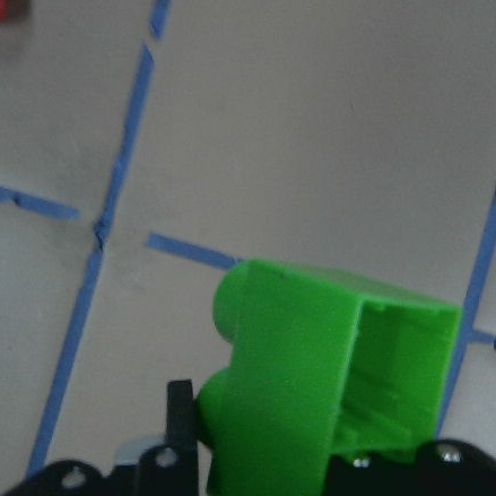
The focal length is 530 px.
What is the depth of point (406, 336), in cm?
11.9
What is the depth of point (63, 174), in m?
0.333
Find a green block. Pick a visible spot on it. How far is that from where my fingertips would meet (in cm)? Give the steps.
Where the fingertips would meet: at (214, 414), depth ≈ 16.0 cm
Green block: at (340, 363), depth ≈ 9.7 cm
Forward = object depth - fingertip depth = 9.7 - 16.0 = -6.3 cm
Right of the fingertips ≈ 1.9 cm
Down from the fingertips ≈ -3.2 cm
Distance = √(forward² + right² + down²) = √((-6.3)² + 1.9² + (-3.2)²) = 7.3 cm
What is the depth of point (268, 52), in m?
0.330
